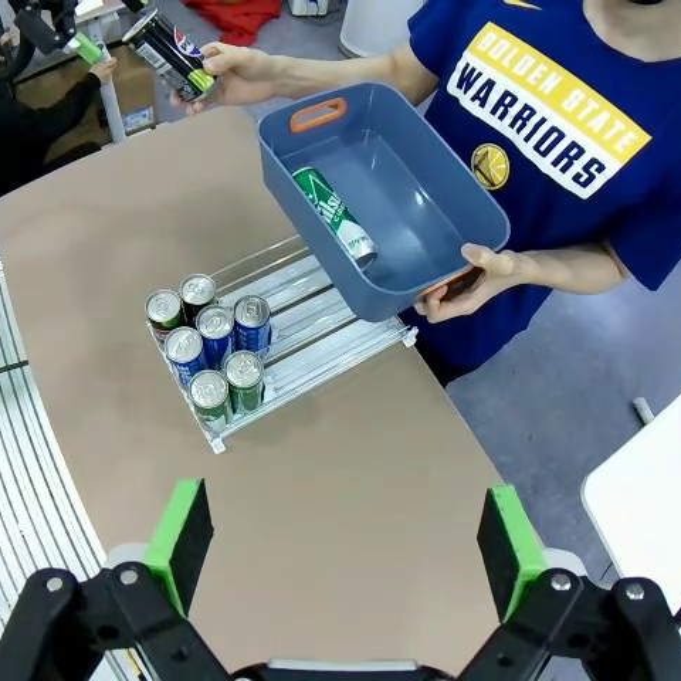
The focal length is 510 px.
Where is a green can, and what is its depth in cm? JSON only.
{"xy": [244, 369], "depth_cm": 65.7}
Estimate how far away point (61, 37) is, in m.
0.383
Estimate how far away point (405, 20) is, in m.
2.156
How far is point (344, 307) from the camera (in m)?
0.869
